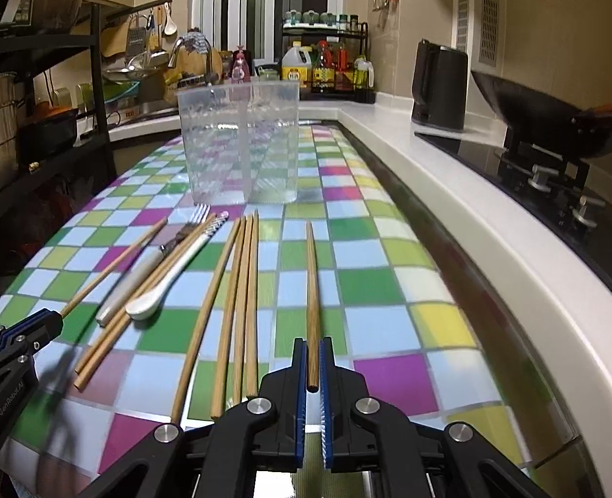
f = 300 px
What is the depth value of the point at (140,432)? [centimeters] Along the camera's viewing axis, the point at (140,432) is 13.0 cm out.
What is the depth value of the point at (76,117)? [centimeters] Along the camera's viewing axis, the point at (76,117) is 69.6 cm out.
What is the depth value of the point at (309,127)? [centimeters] Along the camera's viewing axis, the point at (309,127) is 80.0 cm out.
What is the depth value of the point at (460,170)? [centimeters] Along the camera's viewing axis, the point at (460,170) is 37.3 cm out.
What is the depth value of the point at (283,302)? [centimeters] Along the camera's viewing axis, the point at (283,302) is 22.7 cm out.
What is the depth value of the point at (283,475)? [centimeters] Along the camera's viewing axis, the point at (283,475) is 11.9 cm out.
